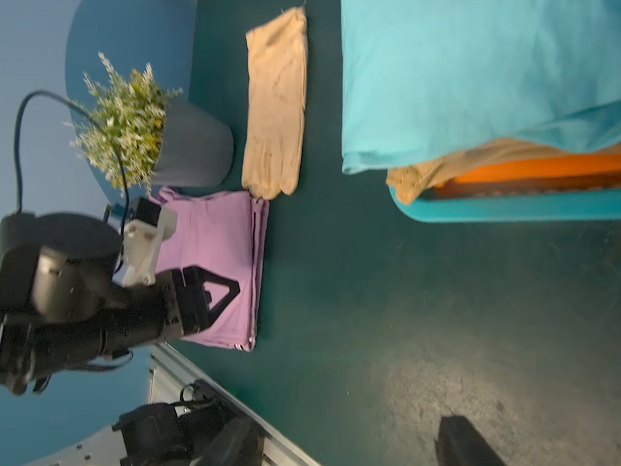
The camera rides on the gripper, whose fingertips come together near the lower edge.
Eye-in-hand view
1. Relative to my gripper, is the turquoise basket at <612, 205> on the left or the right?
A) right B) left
A)
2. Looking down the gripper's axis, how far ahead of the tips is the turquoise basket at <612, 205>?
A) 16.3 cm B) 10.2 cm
B)
